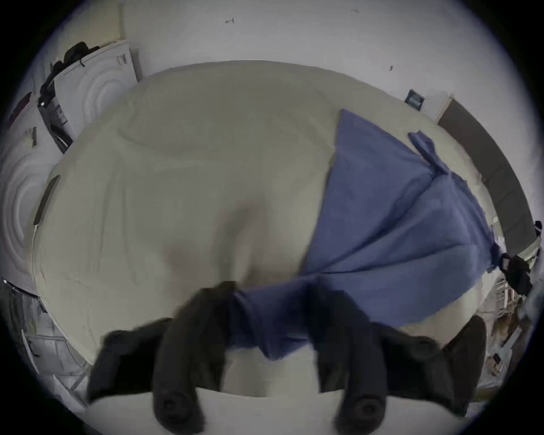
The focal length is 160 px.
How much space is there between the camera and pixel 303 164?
0.181m

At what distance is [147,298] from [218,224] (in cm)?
9.9

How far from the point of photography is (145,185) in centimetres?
15.2

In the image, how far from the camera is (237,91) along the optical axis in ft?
0.929

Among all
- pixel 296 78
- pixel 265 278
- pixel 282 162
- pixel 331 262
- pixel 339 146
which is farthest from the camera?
pixel 296 78

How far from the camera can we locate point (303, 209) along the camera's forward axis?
0.512 ft

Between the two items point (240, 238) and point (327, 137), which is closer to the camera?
point (240, 238)

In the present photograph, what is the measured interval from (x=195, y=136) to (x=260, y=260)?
0.190m

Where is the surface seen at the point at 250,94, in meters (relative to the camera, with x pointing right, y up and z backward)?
(-0.046, 0.263, -0.274)

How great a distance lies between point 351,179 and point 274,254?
13.4 centimetres

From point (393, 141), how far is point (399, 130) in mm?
128

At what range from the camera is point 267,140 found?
0.196 metres

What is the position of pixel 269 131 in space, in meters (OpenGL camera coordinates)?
(-0.004, 0.123, -0.206)

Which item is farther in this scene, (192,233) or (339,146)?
(339,146)

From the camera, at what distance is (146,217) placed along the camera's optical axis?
0.136 meters

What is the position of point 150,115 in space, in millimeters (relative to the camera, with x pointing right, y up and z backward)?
(-260, 220, -231)

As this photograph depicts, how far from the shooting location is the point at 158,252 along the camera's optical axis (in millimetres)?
124

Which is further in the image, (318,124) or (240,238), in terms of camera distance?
(318,124)

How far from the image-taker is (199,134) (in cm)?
19.5

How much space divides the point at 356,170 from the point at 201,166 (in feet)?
0.640

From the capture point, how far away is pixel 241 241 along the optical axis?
0.449ft

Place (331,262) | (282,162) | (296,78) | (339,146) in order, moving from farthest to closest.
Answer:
(296,78) → (339,146) → (282,162) → (331,262)

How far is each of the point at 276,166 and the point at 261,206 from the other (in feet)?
0.181
